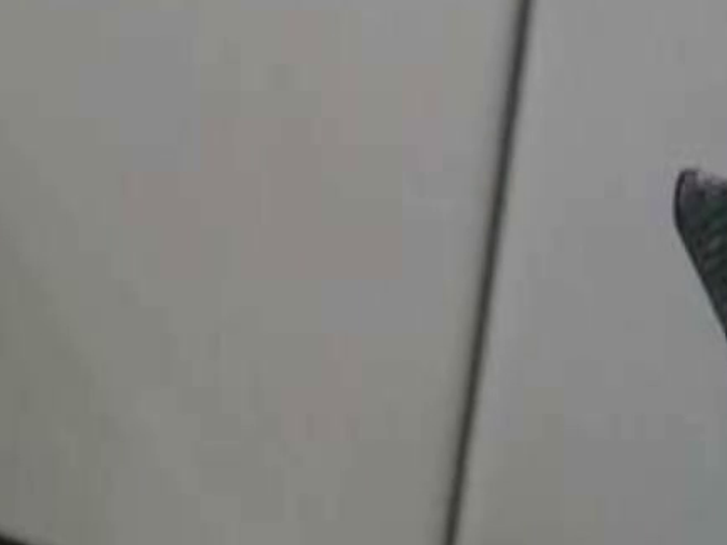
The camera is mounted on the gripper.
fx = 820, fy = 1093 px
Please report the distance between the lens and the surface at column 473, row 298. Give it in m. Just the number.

0.567

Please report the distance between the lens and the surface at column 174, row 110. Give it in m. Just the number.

0.569

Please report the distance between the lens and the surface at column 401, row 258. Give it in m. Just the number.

0.568

